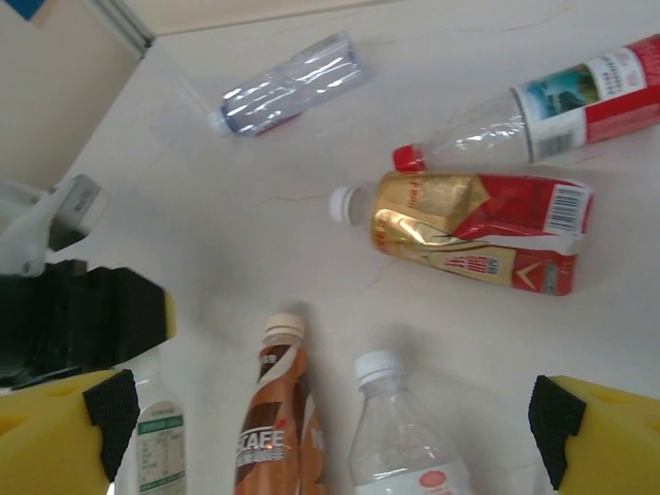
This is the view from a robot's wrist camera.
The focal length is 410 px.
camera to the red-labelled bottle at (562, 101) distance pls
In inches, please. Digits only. 11
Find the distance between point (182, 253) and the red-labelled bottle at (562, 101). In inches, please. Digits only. 15
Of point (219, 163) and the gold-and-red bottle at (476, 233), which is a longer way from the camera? point (219, 163)
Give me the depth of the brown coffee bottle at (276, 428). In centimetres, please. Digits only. 26
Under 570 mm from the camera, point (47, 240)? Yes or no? yes
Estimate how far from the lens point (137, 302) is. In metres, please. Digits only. 0.26
